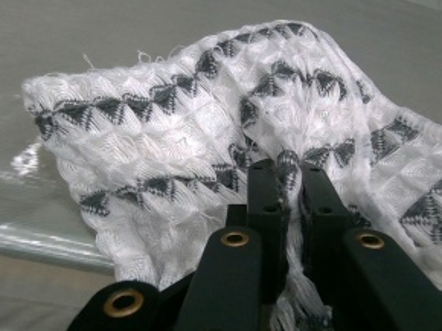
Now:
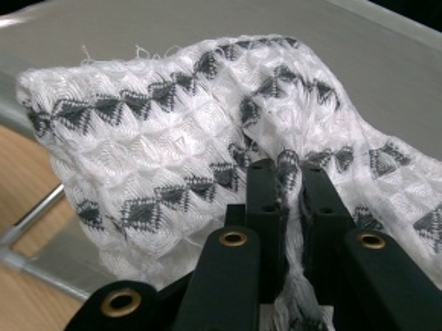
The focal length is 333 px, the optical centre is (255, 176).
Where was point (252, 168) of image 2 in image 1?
moved
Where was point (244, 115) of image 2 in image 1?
moved
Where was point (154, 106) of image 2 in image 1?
moved
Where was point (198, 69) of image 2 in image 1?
moved
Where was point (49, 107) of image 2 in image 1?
moved
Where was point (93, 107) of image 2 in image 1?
moved
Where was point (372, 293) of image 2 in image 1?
on the gripper
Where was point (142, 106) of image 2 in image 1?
moved
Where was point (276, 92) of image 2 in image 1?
moved
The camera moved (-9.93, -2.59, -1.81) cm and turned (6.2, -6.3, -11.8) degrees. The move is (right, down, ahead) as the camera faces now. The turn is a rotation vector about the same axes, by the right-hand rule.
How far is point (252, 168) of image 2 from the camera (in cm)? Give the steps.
In image 1: it moved, so can't triangulate
Estimated depth ≈ 10.6 cm
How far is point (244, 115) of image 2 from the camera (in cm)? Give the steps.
In image 1: it moved, so can't triangulate
Estimated depth ≈ 13.8 cm
